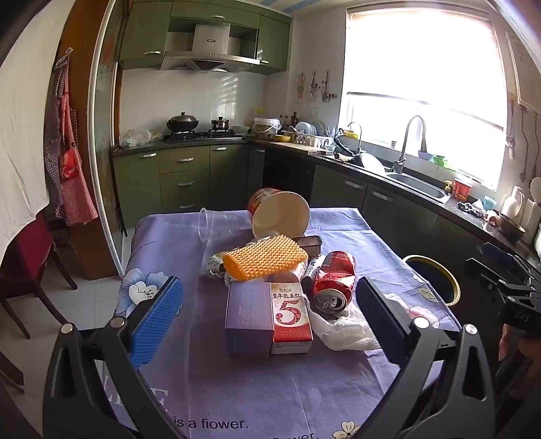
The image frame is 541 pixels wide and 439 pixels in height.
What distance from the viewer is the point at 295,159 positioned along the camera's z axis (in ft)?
4.733

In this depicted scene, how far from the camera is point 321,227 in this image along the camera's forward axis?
0.580 m

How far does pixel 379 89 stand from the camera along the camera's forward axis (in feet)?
4.258

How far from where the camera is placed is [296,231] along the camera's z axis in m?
0.480

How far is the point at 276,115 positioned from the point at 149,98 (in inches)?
57.00

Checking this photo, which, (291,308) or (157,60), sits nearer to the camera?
(291,308)

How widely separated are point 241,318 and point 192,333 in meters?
0.109

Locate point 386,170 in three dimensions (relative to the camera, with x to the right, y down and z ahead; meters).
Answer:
(0.797, -0.343, 1.210)

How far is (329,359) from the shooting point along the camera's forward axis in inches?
9.35

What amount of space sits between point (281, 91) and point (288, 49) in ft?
1.854

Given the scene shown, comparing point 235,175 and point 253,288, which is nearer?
point 253,288

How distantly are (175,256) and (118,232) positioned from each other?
1363mm

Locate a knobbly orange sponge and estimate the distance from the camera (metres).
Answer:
[265, 258], 0.308 metres

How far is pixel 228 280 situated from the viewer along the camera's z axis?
32.3cm

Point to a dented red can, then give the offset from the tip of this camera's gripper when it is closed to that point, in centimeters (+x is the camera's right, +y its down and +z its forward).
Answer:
(333, 282), offset (9.9, 5.8, 16.6)

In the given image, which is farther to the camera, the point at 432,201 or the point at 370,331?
the point at 432,201

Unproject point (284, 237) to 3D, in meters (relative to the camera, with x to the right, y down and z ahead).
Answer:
(0.030, 0.029, 0.378)

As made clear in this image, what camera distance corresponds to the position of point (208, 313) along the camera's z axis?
0.970 ft

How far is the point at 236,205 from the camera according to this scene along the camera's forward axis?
2.145 meters
